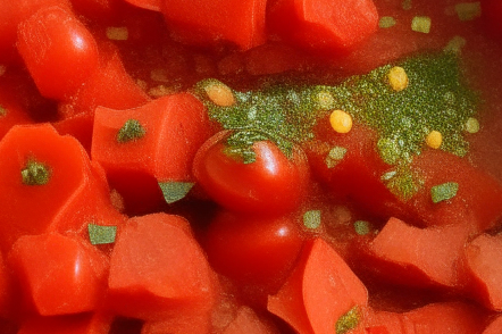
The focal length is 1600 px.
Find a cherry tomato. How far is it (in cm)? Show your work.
Position in the image: (251, 176)
Edges: (194, 165), (306, 186)
Size in the image = sqrt((306 - 194)^2 + (186 - 165)^2) = 114 px
Actual size ≈ 2.3 cm
Distance = focal length * actual size / size in the image = 1600 * 2.3 / 114 = 32.3 cm
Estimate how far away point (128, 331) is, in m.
0.335
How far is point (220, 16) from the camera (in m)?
0.346
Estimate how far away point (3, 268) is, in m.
0.328
